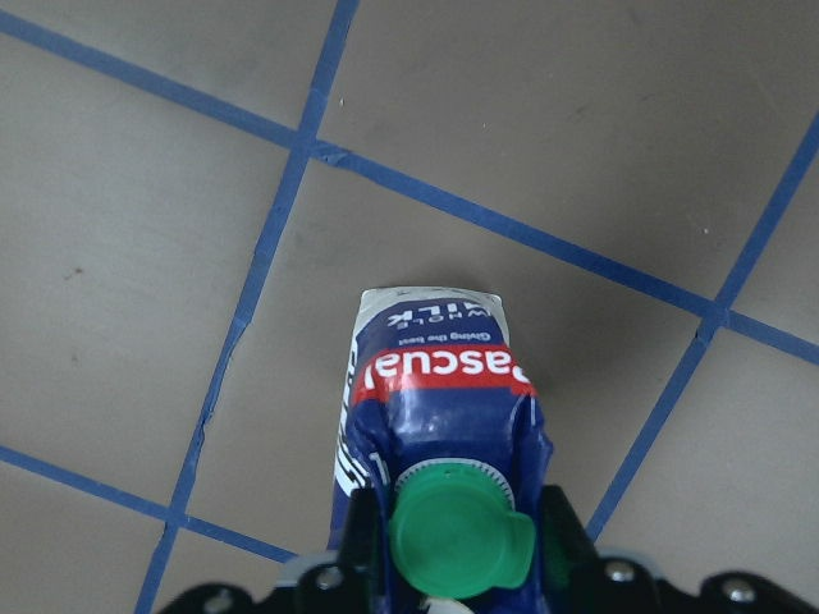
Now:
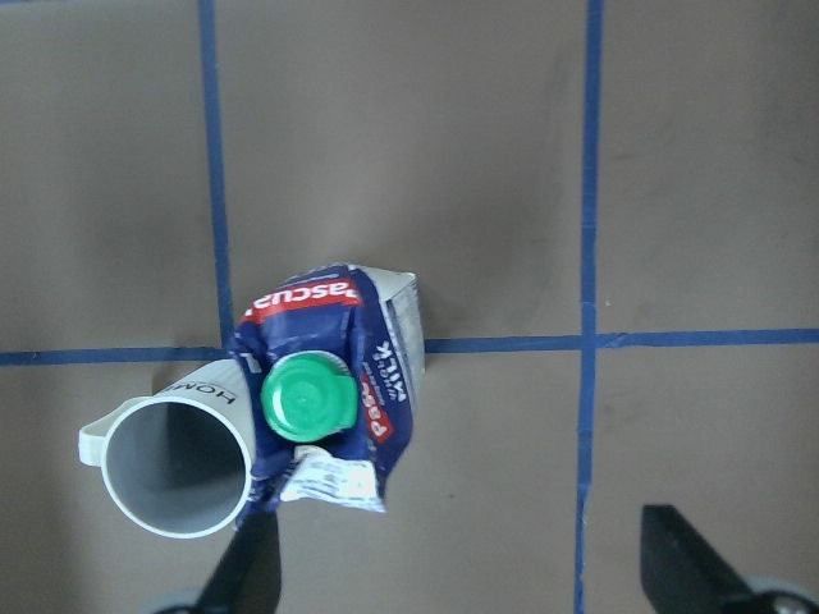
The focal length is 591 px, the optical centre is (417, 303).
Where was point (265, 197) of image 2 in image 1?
out of view
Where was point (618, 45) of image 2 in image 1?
out of view
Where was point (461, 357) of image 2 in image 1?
[138, 96]
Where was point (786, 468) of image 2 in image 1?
hidden
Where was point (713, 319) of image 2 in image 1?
[460, 178]
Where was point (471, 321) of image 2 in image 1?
[164, 53]
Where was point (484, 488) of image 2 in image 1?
[119, 277]
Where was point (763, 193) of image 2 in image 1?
[579, 41]
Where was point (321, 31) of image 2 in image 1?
out of view
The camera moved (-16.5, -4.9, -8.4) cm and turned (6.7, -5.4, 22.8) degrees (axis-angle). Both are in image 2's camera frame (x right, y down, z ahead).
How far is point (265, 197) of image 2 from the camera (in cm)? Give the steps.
In image 1: out of view, so can't triangulate
Depth ~ 39.2 cm
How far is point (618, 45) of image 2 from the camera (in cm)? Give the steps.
In image 1: out of view, so can't triangulate
Depth ~ 36.8 cm
